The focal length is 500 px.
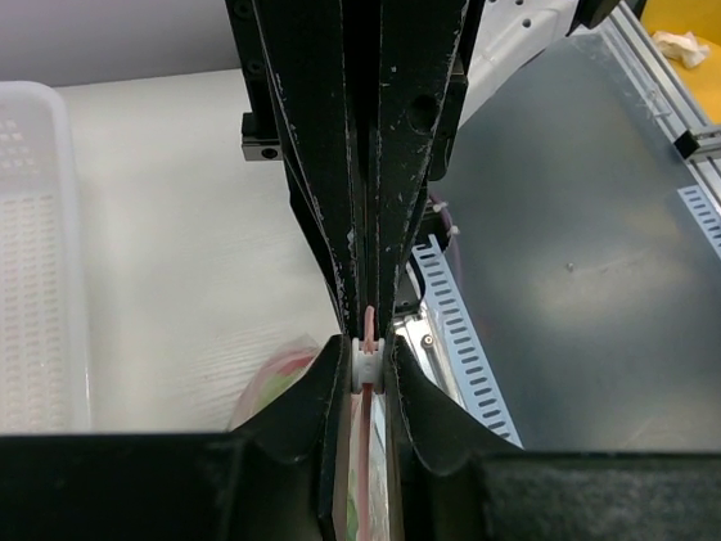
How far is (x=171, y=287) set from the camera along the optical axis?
47.9 cm

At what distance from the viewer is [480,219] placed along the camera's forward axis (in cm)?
57.3

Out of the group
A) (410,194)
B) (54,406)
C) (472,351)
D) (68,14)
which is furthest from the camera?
(68,14)

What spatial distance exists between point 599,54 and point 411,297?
52.1 centimetres

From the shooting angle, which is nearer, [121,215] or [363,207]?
[363,207]

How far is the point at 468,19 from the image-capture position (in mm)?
136

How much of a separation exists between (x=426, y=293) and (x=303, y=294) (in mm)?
126

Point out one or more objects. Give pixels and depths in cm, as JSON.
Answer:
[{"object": "small white slider", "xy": [368, 357], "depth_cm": 13.7}]

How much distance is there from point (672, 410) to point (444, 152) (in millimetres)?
477

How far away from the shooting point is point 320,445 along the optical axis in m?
0.073

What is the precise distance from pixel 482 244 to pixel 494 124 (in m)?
0.183

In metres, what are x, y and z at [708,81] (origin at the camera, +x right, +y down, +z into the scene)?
(0.923, -0.501, 1.323)

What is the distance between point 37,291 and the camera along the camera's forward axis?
0.454m

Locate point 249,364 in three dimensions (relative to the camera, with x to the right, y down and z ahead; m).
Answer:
(-0.101, 0.086, 0.459)

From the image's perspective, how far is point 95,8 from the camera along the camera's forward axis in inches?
21.70

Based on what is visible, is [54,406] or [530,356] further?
[530,356]

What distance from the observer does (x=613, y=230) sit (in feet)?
1.950

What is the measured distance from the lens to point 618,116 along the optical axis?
26.93 inches
